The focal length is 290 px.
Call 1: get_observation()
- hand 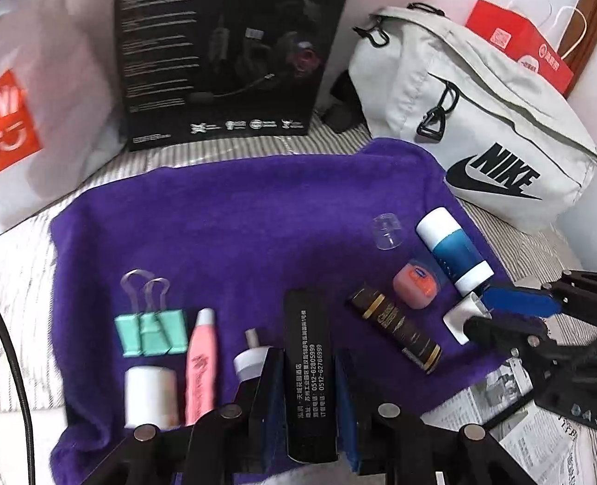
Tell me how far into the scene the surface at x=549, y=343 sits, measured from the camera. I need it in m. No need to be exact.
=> About 0.10 m.
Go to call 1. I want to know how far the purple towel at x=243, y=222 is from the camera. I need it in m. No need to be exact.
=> About 0.22 m.
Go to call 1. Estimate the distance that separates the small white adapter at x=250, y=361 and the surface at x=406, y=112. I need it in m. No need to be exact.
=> About 0.27 m.
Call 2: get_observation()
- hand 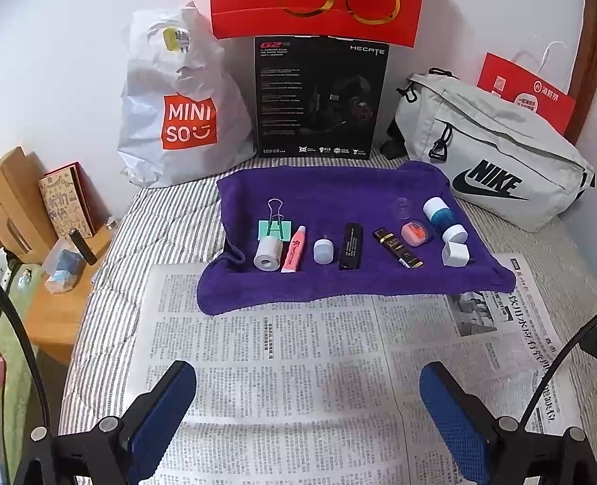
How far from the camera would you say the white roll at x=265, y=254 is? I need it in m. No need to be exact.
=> About 0.31 m.
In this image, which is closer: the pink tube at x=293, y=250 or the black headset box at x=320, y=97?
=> The pink tube.
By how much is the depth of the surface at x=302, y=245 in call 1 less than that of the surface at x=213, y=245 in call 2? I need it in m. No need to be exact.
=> 0.15 m.
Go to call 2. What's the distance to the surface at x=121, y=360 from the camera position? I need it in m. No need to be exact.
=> About 0.25 m.
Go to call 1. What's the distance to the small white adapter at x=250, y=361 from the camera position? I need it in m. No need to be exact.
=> About 0.14 m.
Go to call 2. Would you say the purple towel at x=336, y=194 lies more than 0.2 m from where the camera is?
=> Yes.
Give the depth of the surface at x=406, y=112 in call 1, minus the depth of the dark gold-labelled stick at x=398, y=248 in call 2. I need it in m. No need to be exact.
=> -0.08 m.
